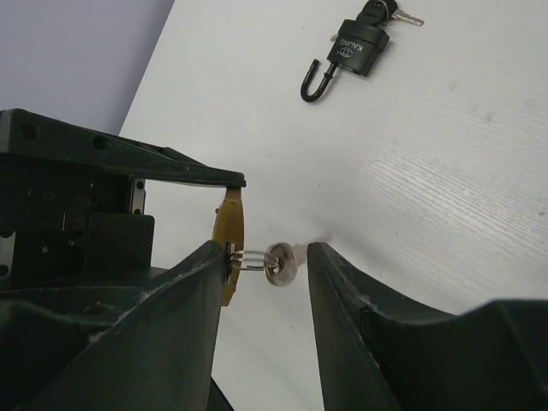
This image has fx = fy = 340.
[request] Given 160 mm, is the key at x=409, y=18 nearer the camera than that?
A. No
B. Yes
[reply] A
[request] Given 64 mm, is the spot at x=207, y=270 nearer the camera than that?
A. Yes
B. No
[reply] B
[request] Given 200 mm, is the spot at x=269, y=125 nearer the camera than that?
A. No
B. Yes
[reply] A
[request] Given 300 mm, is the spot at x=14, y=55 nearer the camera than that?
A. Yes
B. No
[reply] B
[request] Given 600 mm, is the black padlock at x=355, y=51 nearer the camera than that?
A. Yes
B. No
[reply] A
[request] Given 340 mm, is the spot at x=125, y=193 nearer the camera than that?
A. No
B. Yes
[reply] B
